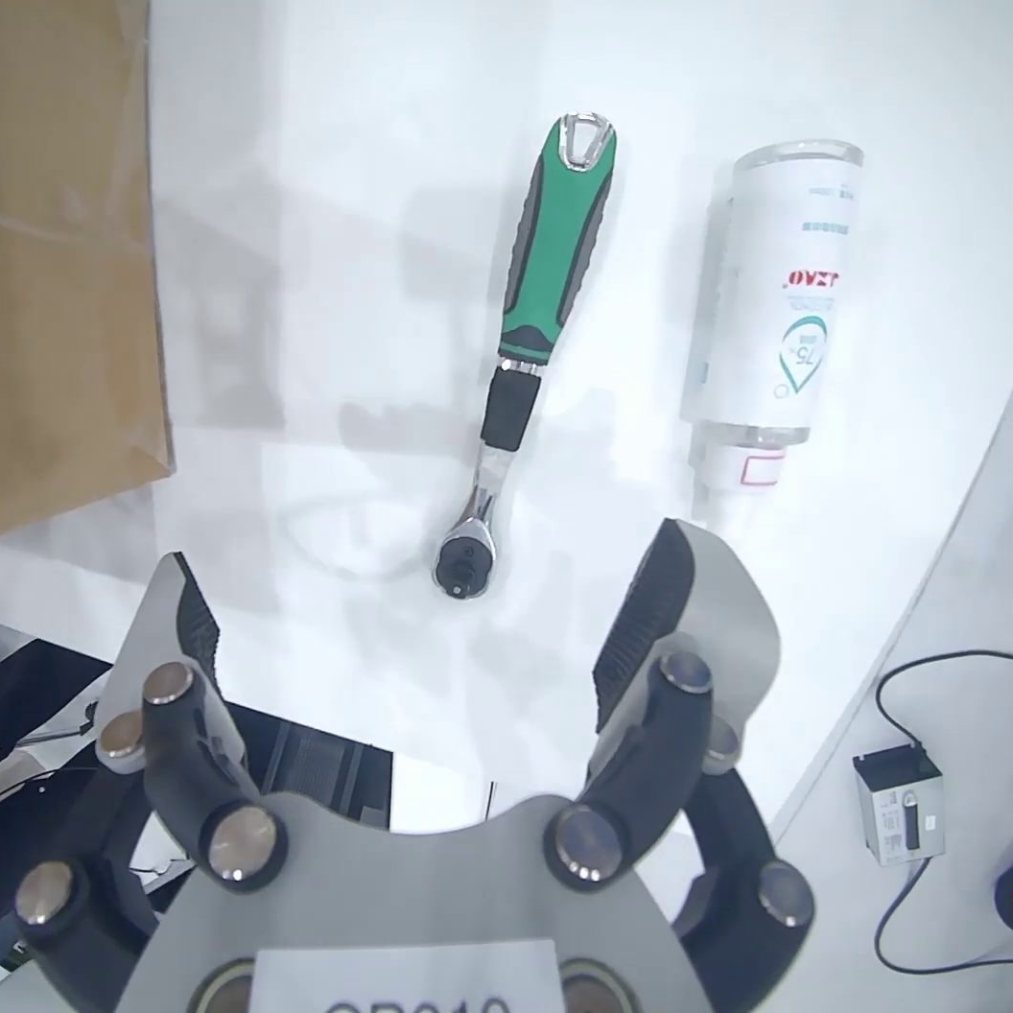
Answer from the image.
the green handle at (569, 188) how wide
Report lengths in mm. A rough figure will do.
approximately 29 mm
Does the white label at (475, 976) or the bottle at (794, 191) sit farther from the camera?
the bottle
